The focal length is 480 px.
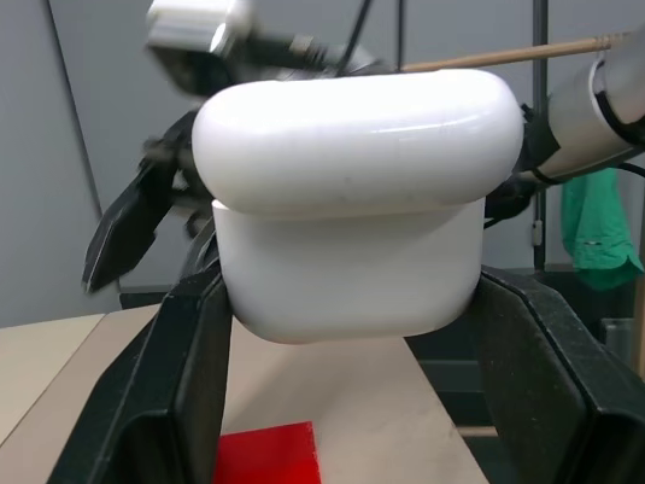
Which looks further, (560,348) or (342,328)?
(342,328)

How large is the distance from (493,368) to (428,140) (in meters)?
0.043

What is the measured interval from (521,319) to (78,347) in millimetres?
615

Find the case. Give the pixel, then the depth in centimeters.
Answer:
(357,193), 7.2 centimeters

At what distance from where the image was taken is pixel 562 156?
33.1 centimetres

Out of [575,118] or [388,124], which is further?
[575,118]

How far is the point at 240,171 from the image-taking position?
0.071 metres

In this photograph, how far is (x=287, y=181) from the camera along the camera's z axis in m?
0.070

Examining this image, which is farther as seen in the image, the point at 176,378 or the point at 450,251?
the point at 450,251

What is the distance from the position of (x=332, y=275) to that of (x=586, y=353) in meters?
0.042

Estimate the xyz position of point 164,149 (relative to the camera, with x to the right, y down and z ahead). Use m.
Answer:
(-0.072, -0.042, 0.213)

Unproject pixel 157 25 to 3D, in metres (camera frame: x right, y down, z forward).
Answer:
(-0.066, -0.086, 0.187)

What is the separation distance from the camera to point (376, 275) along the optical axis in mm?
86

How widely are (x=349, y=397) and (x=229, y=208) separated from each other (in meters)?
0.353

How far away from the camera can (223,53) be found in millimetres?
186

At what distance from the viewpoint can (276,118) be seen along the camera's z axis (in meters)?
0.070

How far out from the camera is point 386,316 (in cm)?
8.9

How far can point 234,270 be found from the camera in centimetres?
8.6
